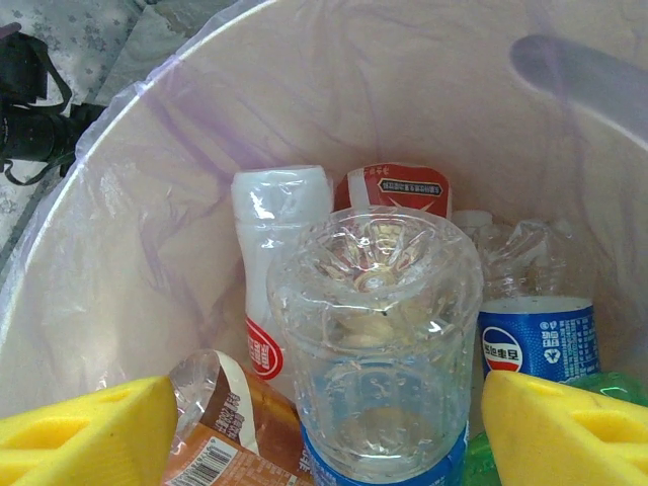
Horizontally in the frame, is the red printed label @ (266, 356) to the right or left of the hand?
left
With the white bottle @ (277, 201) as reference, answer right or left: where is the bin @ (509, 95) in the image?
right
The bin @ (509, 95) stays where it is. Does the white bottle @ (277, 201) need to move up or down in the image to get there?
up
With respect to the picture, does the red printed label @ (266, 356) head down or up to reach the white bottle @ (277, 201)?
up
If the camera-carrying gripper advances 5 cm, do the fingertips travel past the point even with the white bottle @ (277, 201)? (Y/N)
N
